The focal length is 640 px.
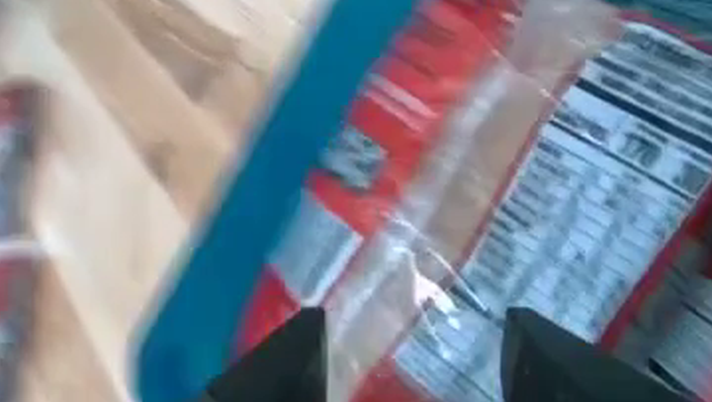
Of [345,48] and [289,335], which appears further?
[345,48]

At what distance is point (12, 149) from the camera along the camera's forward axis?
435mm

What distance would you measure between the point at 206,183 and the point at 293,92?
129 millimetres

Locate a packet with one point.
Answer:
[546,206]

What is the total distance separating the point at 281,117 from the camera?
23.8 cm

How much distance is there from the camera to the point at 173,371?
0.231 meters

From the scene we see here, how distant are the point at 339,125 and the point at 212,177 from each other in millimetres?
131

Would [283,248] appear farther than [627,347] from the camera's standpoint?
Yes

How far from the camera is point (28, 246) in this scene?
42.6cm

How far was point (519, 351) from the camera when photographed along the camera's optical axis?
0.303 ft

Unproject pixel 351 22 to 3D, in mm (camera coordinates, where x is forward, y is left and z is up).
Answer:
(236, 2, 65)

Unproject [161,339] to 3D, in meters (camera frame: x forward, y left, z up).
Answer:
(0.232, 0.072, -0.051)

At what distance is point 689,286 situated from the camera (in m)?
0.161

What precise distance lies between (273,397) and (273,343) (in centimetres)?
1.7

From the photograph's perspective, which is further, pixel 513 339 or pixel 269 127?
pixel 269 127

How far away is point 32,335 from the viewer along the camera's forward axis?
396 mm

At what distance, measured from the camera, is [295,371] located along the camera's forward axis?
0.257 ft

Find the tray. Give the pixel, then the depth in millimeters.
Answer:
(250, 244), 241 millimeters

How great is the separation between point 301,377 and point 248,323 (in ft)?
0.530
